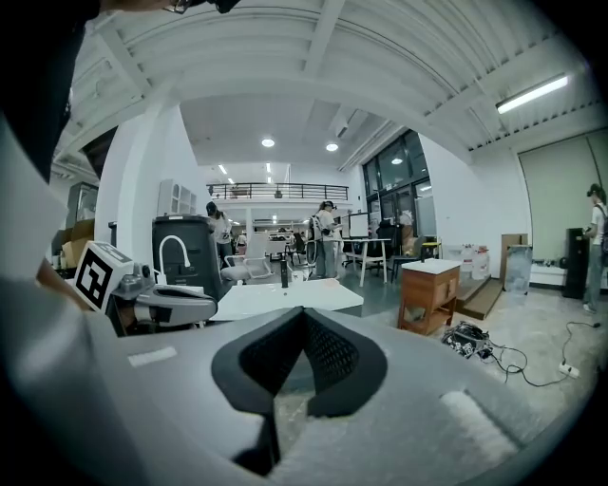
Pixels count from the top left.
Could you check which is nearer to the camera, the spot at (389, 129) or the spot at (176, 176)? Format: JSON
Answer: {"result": "spot at (176, 176)"}
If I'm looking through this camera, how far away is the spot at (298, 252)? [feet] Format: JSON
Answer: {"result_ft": 12.6}
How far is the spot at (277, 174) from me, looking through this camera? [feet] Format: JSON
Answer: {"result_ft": 23.7}
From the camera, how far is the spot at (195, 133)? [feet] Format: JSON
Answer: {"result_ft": 14.3}
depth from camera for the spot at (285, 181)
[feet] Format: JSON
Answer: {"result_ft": 23.8}
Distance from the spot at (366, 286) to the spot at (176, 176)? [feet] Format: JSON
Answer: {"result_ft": 12.6}
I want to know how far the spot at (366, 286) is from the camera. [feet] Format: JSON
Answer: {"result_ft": 6.8}
